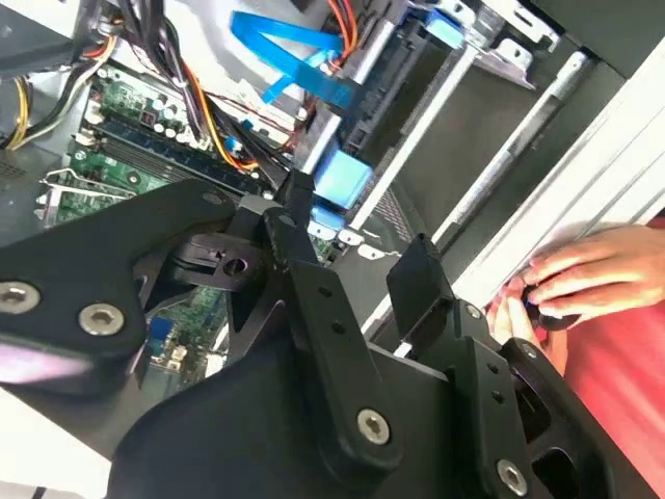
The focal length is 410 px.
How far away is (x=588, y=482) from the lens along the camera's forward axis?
86 millimetres

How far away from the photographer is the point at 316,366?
7.2 cm

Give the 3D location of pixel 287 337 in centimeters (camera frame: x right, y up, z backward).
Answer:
(-0.9, -1.8, -8.3)

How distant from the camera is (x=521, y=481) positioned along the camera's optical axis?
68 mm

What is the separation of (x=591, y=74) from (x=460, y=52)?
0.194 ft

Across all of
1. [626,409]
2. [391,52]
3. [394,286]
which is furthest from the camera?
[626,409]

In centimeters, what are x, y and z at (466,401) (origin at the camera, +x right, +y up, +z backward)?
(2.8, -3.2, -8.4)

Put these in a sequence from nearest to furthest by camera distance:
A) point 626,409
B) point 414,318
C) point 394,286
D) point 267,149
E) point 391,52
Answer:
point 414,318, point 394,286, point 391,52, point 267,149, point 626,409

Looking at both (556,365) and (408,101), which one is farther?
(556,365)

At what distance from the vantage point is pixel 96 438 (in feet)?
0.193

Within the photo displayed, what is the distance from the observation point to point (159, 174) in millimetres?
348

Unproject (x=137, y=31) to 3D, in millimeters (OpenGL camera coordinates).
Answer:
(-112, 124, -236)

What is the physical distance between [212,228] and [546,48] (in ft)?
0.568

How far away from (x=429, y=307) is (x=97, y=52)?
11.47 inches

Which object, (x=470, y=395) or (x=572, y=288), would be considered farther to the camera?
(x=572, y=288)

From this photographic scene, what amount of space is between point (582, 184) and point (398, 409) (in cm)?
43.1

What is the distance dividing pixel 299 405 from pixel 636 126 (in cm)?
46.0

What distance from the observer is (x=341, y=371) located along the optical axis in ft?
0.234

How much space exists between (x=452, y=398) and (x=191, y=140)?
0.290 m

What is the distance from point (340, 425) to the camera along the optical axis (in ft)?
0.203

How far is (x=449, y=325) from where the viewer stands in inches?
4.64

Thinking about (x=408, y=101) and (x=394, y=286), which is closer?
(x=394, y=286)

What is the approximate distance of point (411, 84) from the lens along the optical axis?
200 millimetres
